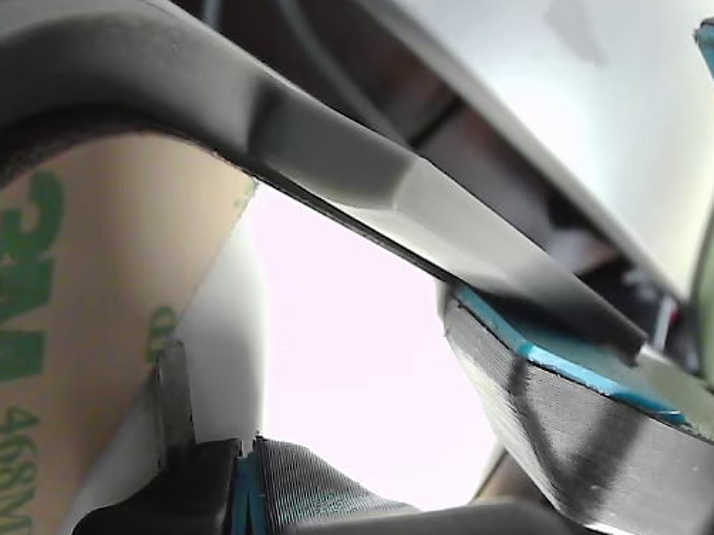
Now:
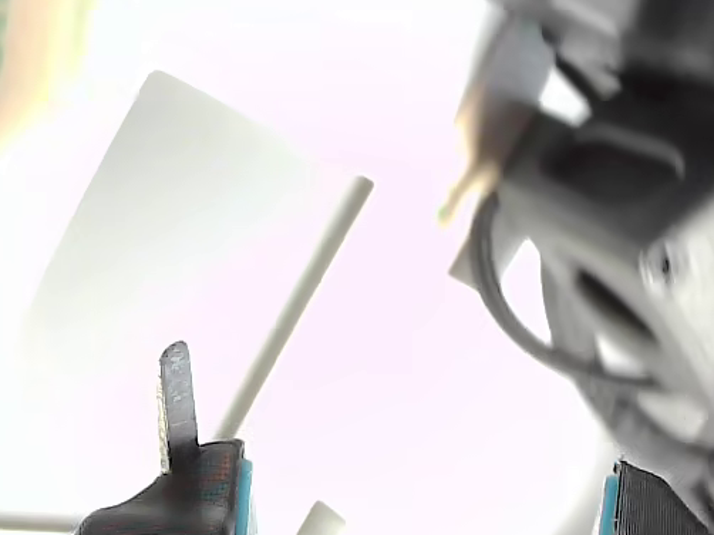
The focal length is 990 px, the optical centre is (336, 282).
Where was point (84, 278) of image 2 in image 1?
out of view
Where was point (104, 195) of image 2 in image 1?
out of view
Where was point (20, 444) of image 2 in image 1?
out of view
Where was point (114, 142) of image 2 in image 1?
out of view
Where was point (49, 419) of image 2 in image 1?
out of view
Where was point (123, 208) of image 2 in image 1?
out of view
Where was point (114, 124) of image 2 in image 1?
out of view
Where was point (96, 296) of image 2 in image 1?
out of view
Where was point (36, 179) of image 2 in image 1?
out of view
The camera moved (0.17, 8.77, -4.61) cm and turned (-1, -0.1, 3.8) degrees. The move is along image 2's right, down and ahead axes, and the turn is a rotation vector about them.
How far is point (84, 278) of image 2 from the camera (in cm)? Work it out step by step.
Match in image 1: out of view, so can't triangulate
Depth ≈ 18.8 cm
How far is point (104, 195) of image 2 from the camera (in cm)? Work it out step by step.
Match in image 1: out of view, so can't triangulate
Depth ≈ 18.2 cm
